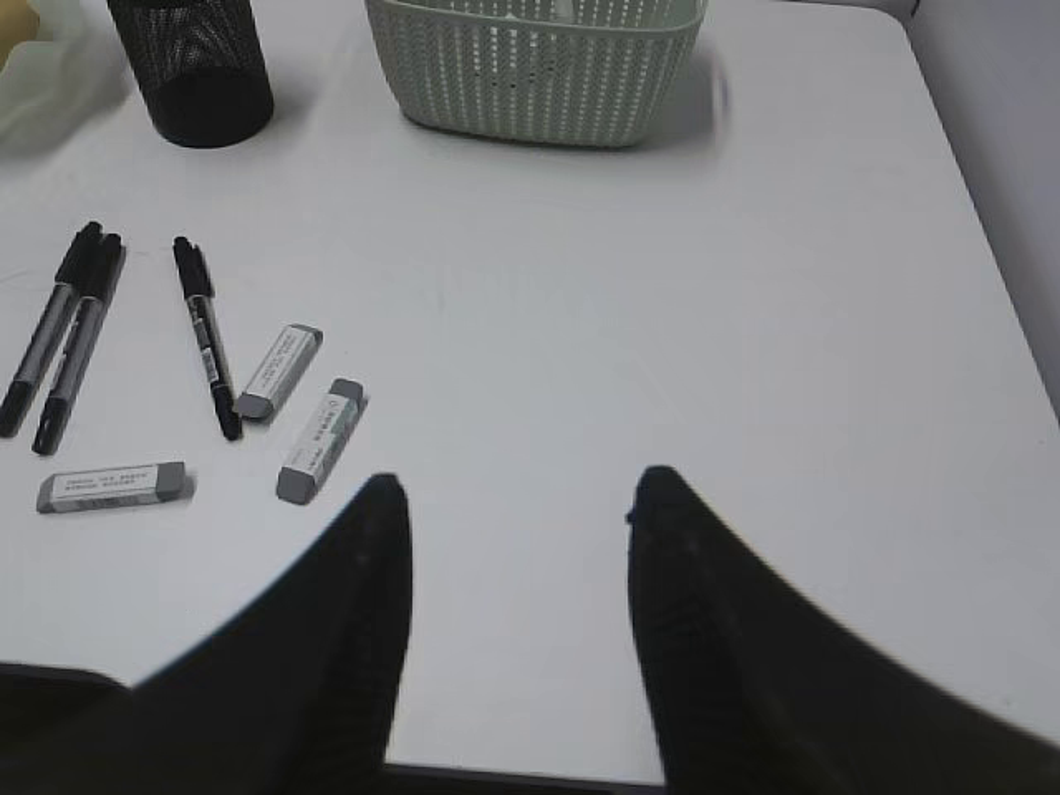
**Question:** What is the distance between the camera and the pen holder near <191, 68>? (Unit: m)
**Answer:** 0.463

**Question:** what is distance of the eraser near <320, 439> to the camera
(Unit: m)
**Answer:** 0.364

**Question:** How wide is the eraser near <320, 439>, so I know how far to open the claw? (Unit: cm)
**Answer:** 2.0

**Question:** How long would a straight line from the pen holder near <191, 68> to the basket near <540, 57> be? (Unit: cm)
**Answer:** 19.7

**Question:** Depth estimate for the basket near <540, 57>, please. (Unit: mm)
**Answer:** 451

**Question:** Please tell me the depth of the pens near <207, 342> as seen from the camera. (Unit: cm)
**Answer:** 39.8

